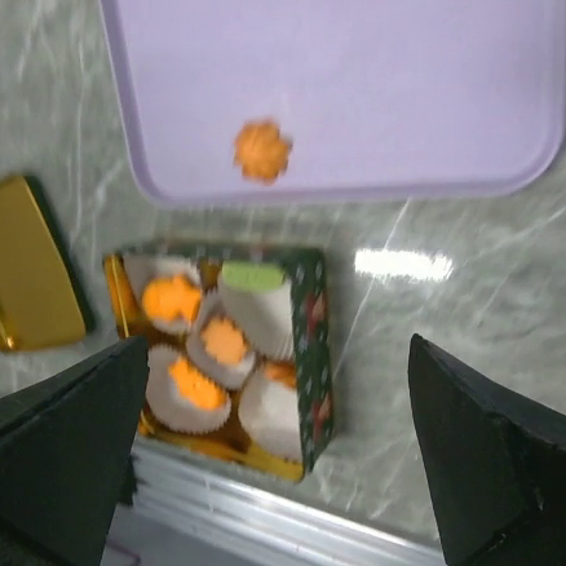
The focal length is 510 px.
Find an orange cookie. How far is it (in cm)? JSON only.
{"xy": [261, 150], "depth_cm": 34.6}
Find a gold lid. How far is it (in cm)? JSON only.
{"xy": [3, 243], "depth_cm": 54.0}
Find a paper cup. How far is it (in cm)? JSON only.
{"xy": [169, 406], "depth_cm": 45.5}
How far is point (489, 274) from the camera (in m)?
0.314
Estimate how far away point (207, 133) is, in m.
0.374
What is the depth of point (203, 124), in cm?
37.4
